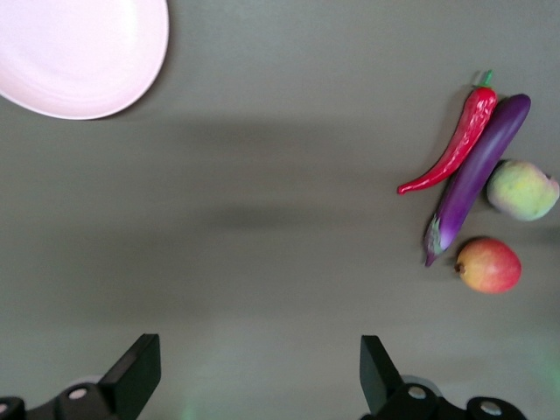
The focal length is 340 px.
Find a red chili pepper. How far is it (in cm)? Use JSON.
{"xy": [481, 102], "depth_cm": 39.2}
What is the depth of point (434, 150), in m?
0.43
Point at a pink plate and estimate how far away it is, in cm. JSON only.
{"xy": [80, 59], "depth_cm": 33.4}
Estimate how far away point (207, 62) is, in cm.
35.7
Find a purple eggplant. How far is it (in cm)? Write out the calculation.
Position in the image: (467, 183)
Edge pixels: (426, 254), (521, 93)
Span in the image = √((521 - 426)² + (254 - 93)²) = 187 px
True span ≈ 22.7 cm
Depth = focal length · true span / span in the image = 340 · 22.7 / 187 = 41.3 cm
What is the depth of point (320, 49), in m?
0.37
